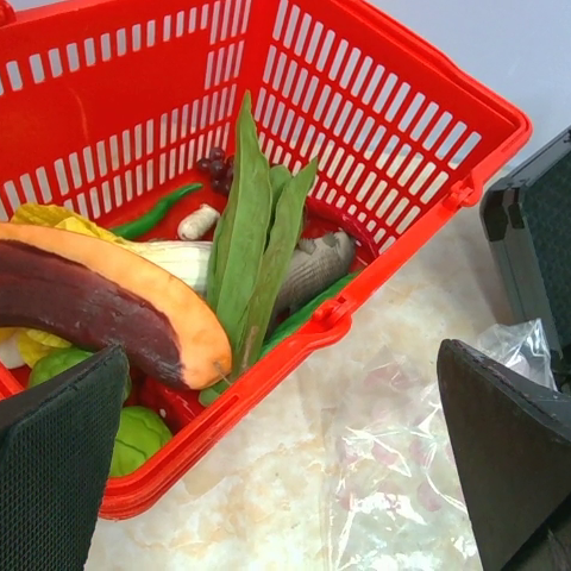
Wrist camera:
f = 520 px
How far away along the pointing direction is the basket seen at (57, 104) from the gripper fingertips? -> About 29.7 cm, forward only.
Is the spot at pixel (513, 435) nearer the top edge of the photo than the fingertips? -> No.
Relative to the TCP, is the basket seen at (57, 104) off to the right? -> No
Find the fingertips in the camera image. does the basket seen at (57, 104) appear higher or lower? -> The basket seen at (57, 104) is higher in the camera image.
